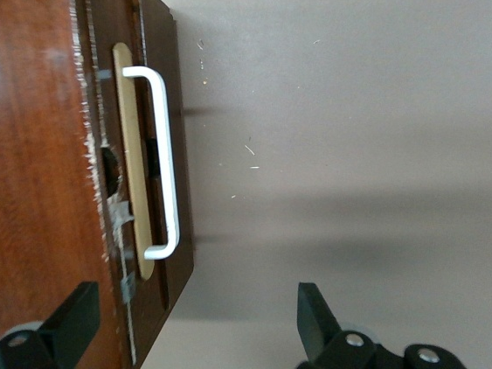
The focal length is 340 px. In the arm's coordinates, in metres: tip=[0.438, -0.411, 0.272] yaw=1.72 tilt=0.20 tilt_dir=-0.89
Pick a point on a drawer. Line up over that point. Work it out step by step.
Drawer: pixel (134, 177)
Where the gripper would land: (250, 170)
Error right in the picture ≈ -0.082 m
Error up in the picture ≈ 0.028 m (as if seen from straight overhead; perspective puts the point's pixel below the landing spot)
Picture right, in the arm's axes = (cos(yaw), sin(yaw)) = (cos(1.72), sin(1.72)) = (-0.149, 0.989)
Picture up, in the arm's axes = (-sin(yaw), cos(yaw)) = (-0.989, -0.149)
Move = error right * picture right + error up * picture up = -0.082 * (-0.149, 0.989) + 0.028 * (-0.989, -0.149) = (-0.015, -0.085) m
New position = tip + move = (0.438, -0.411) + (-0.015, -0.085) = (0.423, -0.496) m
Distance to move = sqrt((-0.015)^2 + (-0.085)^2) = 0.086 m
Lined up before the move (within 0.02 m)? 0.086 >= 0.02, so no
